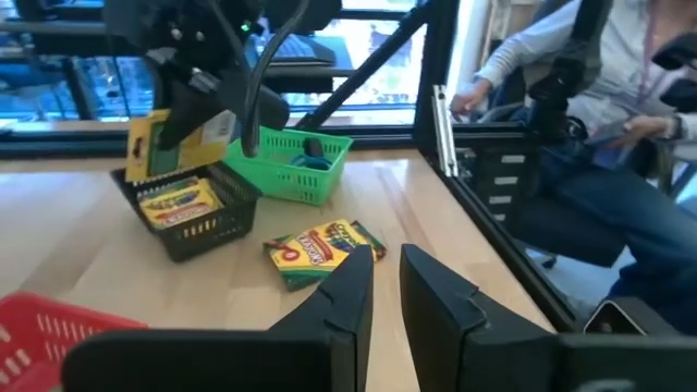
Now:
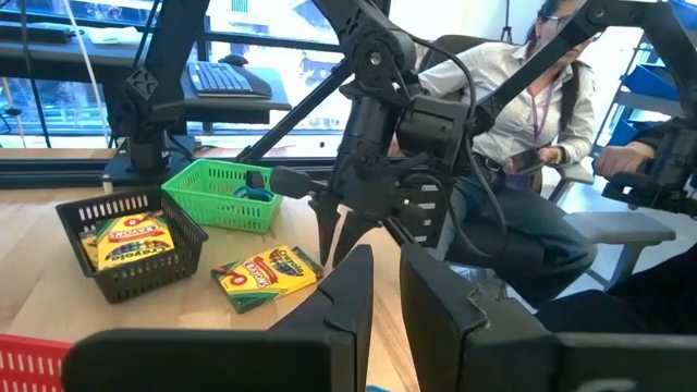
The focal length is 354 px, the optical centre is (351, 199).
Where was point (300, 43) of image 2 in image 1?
[371, 13]
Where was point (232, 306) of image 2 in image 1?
[283, 283]
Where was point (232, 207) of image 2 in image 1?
[288, 176]
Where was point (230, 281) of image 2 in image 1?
[281, 256]
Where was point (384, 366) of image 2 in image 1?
hidden
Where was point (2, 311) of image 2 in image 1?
[70, 272]
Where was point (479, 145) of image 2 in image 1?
[573, 110]
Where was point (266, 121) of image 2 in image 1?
[330, 89]
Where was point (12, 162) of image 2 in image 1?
[93, 132]
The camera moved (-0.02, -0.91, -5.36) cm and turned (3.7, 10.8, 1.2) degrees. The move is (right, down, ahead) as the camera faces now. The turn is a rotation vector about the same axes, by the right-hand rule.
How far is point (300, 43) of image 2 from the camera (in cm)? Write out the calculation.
Same point in image 1: (371, 13)
Lens distortion: small
Corrected for the turn = (371, 13) rotated by (-3.7, -10.8, -1.2) degrees = (301, 40)
Disparity in y = 40 - 43 = -3 px, too small to triangulate
Estimated depth: about 329.7 cm
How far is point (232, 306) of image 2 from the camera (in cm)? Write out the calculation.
Same point in image 1: (283, 283)
Lens distortion: small
Corrected for the turn = (283, 283) rotated by (-3.7, -10.8, -1.2) degrees = (211, 315)
Disparity in x = 211 - 232 = -21 px
Pixels from centre = 211 - 351 = -140 px
Depth = (focal length * move right - pixels from centre * move ahead) / disparity = (354 * (-0.02) - (-140) * (-5.36)) / (-21) = (-7.08 - 750.4) / (-21) = -757.48 / (-21) = 36.1 cm
